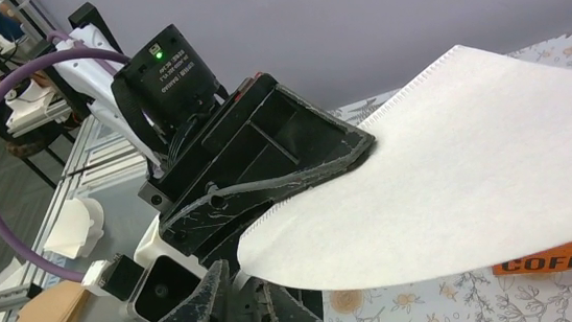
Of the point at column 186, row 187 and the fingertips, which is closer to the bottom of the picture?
the fingertips
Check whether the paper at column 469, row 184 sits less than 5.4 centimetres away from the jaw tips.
no
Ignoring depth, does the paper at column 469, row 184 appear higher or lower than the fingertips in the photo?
higher
